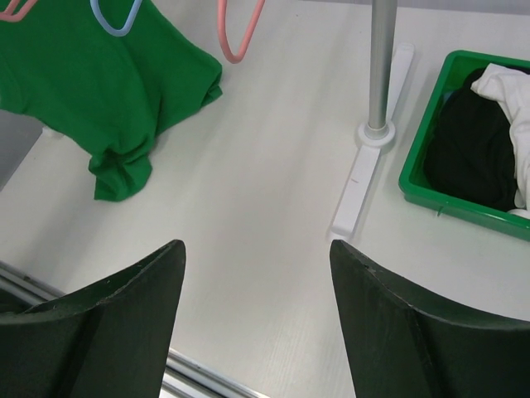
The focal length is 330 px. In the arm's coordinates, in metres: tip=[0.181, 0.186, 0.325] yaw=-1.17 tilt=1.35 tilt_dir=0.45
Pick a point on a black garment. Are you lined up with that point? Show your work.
Black garment: at (469, 161)
Spot straight below the gripper: (311, 323)
Offset right in the image ≈ 0.206 m
Offset up in the image ≈ 0.167 m
Image right, in the arm's axes = (cos(yaw), sin(yaw)) = (cos(-1.17), sin(-1.17)) = (0.390, -0.921)
Image up, in the arm's axes = (-sin(yaw), cos(yaw)) = (0.921, 0.390)
Move = offset right × image right + offset up × image up = 0.206 × (0.390, -0.921) + 0.167 × (0.921, 0.390) = (0.234, -0.125) m
New position = tip + move = (0.181, 0.186) + (0.234, -0.125) = (0.415, 0.061) m
Length of the move = √(0.234² + (-0.125)²) = 0.265 m
Lined up (within 0.02 m)? 0.265 ≥ 0.02, so no
